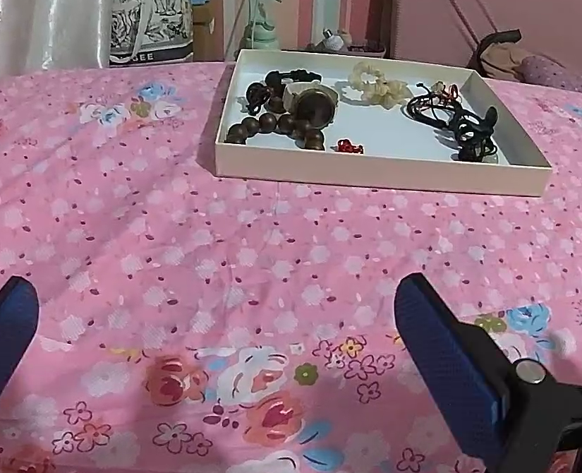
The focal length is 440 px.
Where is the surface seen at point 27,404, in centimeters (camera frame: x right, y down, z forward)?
(-13.9, 10.1, 19.9)

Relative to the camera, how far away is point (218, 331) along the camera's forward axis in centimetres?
26.1

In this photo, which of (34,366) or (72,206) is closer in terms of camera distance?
(34,366)

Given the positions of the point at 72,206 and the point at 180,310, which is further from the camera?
the point at 72,206

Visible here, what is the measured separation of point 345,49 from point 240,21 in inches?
13.55

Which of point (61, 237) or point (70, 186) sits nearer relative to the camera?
point (61, 237)

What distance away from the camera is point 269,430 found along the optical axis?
8.54 inches

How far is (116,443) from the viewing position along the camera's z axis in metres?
0.20

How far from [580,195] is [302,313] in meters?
0.34

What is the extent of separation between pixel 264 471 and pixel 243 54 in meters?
0.48

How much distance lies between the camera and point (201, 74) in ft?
1.71

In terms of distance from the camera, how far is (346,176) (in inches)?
14.76

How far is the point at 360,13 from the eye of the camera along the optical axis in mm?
1275

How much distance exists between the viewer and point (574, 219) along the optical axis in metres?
0.37

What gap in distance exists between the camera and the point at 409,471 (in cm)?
20.2

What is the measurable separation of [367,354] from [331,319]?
3.4 centimetres

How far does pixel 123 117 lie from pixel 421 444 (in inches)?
15.51

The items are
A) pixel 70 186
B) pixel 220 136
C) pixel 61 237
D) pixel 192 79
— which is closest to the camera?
pixel 61 237

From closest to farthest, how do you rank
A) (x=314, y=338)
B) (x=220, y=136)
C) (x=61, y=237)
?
(x=314, y=338) < (x=61, y=237) < (x=220, y=136)

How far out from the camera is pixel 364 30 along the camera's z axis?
1.32m

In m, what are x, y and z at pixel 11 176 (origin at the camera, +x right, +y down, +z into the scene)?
(-0.248, -0.047, 0.330)

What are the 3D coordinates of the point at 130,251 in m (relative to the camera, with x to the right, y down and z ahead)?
(-0.112, 0.013, 0.294)

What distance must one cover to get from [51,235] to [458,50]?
52.18 inches
